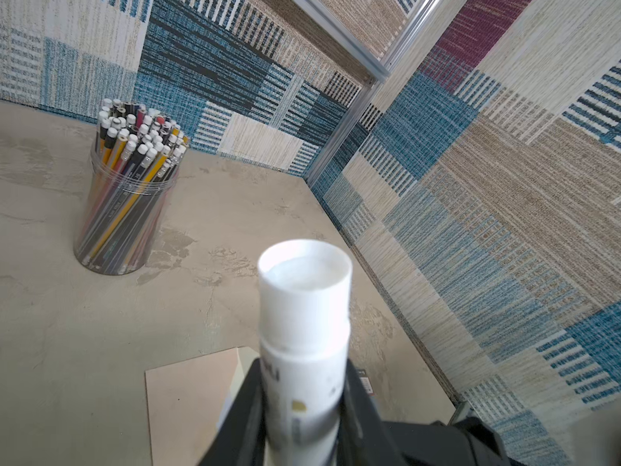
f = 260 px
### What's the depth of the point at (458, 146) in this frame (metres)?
About 0.627 metres from the camera.

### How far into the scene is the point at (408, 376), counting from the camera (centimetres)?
It's 54.7 centimetres away.

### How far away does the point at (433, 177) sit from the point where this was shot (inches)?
Its depth is about 26.2 inches.

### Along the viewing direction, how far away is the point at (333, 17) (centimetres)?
The camera is 56.1 centimetres from the point at (333, 17).

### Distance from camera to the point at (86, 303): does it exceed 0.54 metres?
no

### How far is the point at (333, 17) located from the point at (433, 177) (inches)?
Just about 16.4 inches.

